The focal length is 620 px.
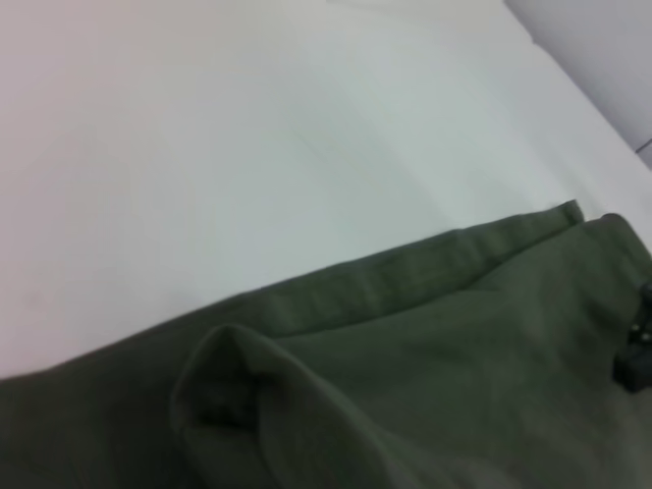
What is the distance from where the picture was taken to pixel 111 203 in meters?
0.280

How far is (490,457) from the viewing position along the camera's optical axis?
305 mm

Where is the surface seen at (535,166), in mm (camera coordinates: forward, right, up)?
(604, 209, 79)

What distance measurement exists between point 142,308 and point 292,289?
79 mm

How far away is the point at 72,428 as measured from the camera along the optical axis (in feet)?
0.682

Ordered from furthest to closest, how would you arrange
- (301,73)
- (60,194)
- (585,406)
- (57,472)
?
(301,73)
(585,406)
(60,194)
(57,472)

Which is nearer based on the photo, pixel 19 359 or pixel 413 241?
pixel 19 359

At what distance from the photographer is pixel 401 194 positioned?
429 mm

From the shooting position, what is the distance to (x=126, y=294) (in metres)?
0.255

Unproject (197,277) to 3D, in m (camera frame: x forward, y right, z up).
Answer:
(0.281, -0.055, -0.013)

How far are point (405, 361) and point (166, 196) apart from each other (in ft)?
0.461

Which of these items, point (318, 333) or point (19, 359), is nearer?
point (19, 359)

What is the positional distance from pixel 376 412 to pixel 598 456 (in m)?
0.166

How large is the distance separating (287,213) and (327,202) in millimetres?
37

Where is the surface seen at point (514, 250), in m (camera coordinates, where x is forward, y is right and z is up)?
(0.471, 0.148, -0.001)

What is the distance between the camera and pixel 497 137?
1.951 ft

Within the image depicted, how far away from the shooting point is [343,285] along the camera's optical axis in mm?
330

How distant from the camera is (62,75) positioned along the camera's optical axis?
31.0 centimetres

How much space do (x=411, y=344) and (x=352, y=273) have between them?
2.18 inches

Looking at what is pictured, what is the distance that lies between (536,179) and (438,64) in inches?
5.94

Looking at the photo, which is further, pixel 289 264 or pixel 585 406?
pixel 585 406

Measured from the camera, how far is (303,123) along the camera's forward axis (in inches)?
16.17

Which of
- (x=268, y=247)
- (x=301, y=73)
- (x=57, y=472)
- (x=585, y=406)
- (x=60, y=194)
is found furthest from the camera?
(x=301, y=73)
